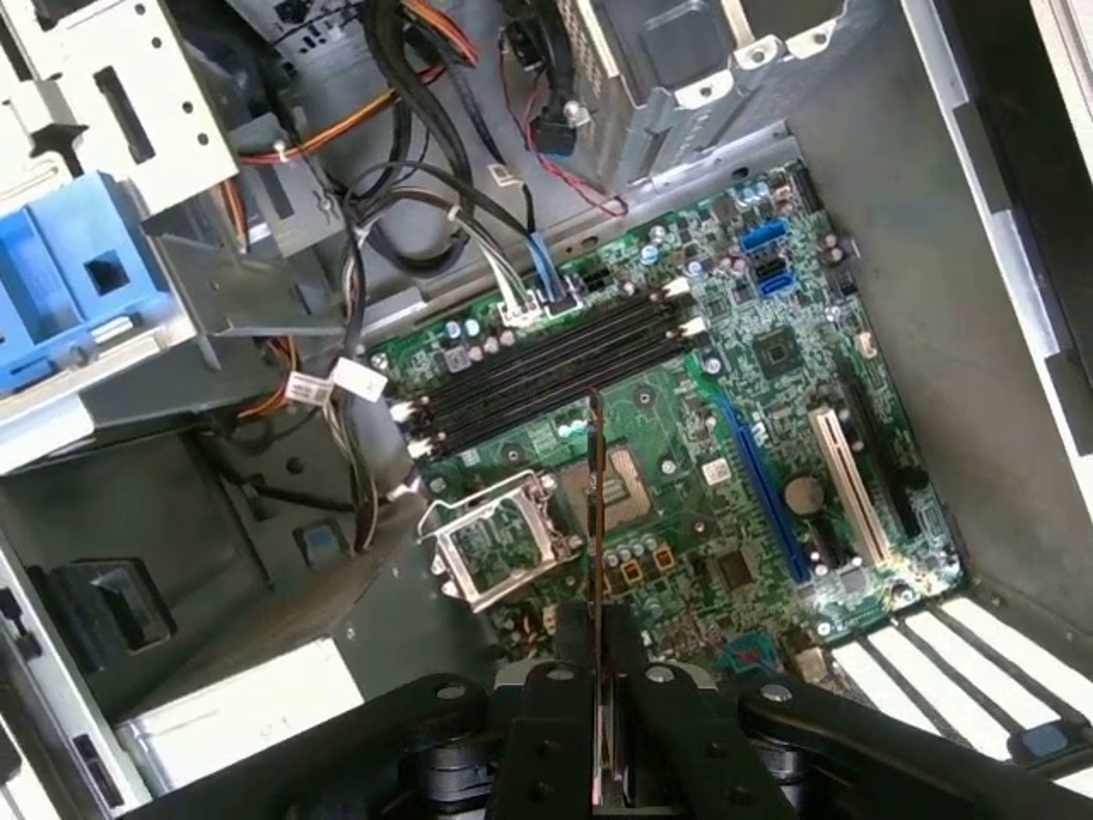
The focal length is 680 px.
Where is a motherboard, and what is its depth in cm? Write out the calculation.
Position in the image: (776, 516)
Edge pixels: (434, 565), (887, 369)
Size in pixels = √((887 − 434)² + (565 − 369)²) = 494 px
True size ≈ 25.2 cm
Distance from the camera = focal length × true size / size in pixels = 680 × 25.2 / 494 = 34.7 cm
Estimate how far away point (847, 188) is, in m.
0.310
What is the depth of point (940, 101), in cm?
18.7
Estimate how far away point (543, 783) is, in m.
0.082
